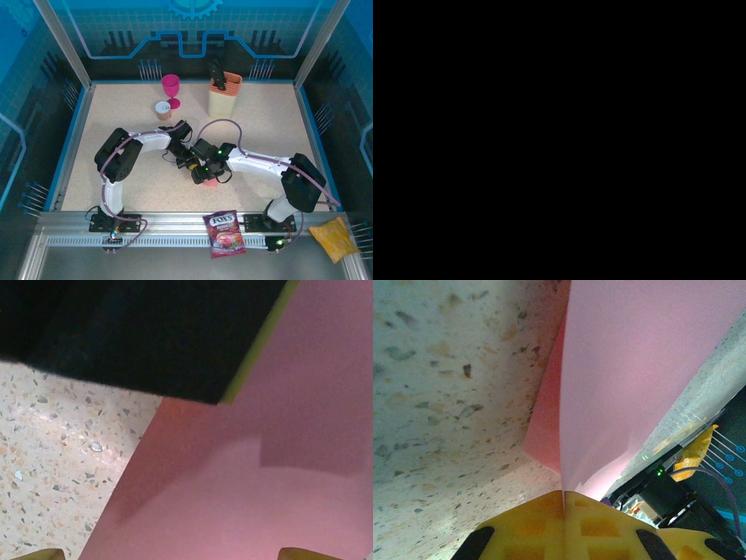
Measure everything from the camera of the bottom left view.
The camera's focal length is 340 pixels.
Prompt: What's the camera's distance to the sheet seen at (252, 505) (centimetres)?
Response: 13.9

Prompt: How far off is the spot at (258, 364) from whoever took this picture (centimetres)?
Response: 12.8

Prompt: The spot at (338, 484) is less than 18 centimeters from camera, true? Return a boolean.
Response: true

